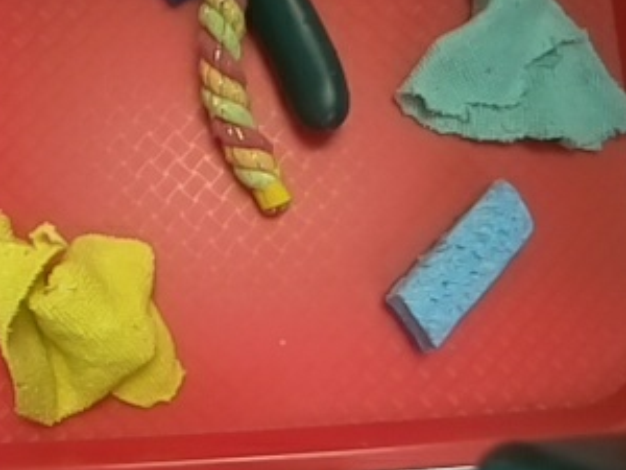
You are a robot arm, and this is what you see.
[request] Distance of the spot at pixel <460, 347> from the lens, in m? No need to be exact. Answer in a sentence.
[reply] The spot at pixel <460, 347> lies at roughly 0.29 metres from the camera.
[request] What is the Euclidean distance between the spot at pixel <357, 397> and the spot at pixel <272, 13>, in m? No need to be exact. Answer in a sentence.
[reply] Going straight from the spot at pixel <357, 397> to the spot at pixel <272, 13> covers 0.16 metres.
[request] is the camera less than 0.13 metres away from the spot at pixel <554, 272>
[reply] No
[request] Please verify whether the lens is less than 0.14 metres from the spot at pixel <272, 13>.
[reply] No
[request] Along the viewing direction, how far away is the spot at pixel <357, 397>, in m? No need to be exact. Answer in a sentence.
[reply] The spot at pixel <357, 397> appears at a camera distance of 0.28 metres.
